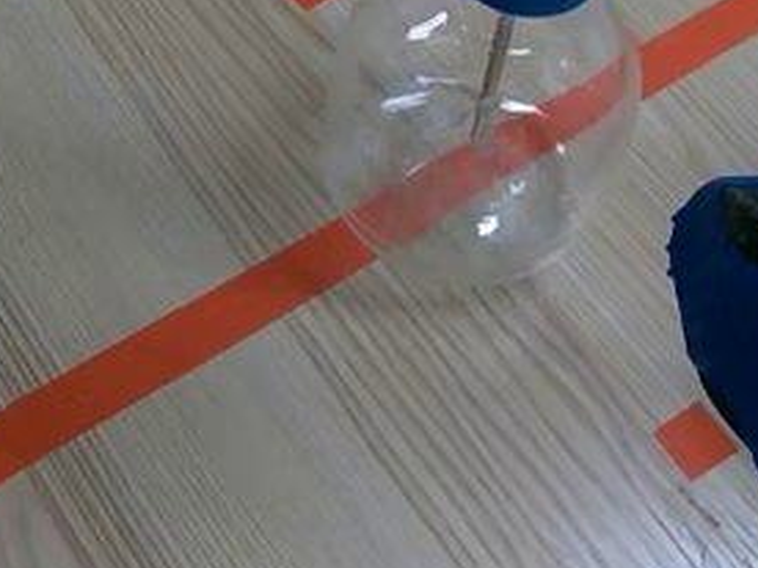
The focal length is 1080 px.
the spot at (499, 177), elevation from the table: 6.4 cm.
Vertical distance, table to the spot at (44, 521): 0.0 cm.
